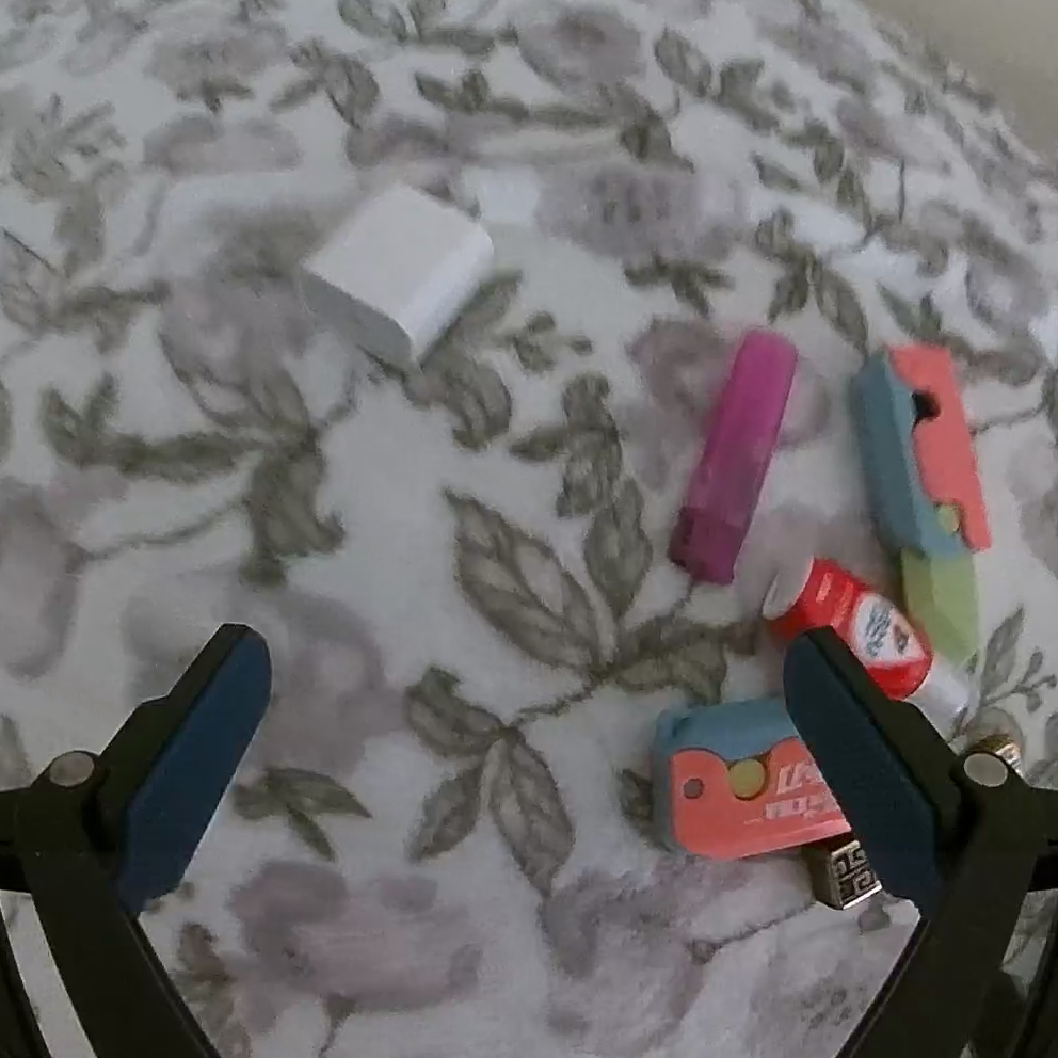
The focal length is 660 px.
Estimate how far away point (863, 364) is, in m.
0.205
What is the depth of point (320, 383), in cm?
18.3
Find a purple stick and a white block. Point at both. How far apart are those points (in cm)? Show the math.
Purple stick: pixel (735, 457), depth ≈ 17.9 cm
White block: pixel (399, 275), depth ≈ 16.9 cm
Offset across the image ≈ 10.5 cm
Depth offset = 17.9 − 16.9 = 1.0 cm
Straight-line distance = √(offset across the image² + depth offset²) = √(10.5² + 1.0²) = 10.5 cm
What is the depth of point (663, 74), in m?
0.249
